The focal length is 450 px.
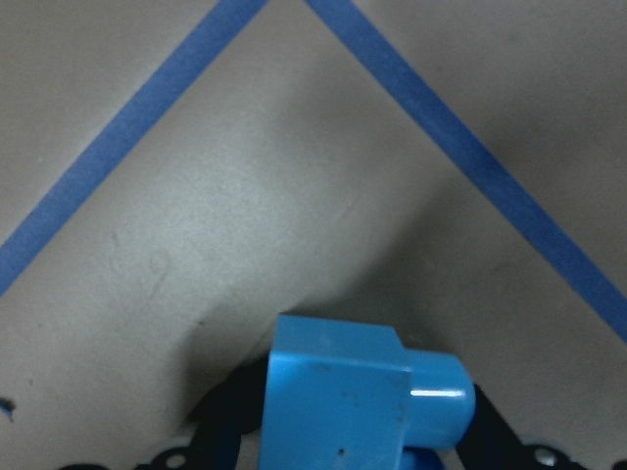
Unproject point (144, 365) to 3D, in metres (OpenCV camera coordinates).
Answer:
(-0.056, 0.042, 0.148)

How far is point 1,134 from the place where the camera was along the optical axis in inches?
5.35

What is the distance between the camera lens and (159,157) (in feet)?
0.451

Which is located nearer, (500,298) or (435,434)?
(435,434)

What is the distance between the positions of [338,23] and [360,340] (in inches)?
3.58

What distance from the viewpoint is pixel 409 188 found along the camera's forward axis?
0.140 metres

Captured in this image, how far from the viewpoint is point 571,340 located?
14.8 cm

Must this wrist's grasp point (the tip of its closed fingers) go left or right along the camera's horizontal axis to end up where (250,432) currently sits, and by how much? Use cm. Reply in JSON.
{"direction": "left", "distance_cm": 3.4}

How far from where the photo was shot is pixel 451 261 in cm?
14.3

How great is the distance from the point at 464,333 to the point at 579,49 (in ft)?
0.303

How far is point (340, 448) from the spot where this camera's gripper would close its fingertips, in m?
0.045

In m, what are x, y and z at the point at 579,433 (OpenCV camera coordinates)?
(0.089, 0.066, 0.153)

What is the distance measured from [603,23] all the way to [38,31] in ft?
0.541

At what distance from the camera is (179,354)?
0.147m

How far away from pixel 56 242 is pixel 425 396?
120 millimetres

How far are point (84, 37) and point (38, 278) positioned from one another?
0.246ft

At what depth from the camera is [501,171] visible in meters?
0.139

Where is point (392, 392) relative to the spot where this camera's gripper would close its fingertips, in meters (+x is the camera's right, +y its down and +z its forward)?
(0.007, -0.019, -0.047)

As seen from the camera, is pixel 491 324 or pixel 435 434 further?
pixel 491 324

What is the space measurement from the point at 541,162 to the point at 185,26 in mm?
113

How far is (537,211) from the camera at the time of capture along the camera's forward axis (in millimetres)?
141

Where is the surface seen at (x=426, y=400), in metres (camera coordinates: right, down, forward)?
(0.030, 0.045, 0.123)

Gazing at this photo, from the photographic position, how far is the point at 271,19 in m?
0.132
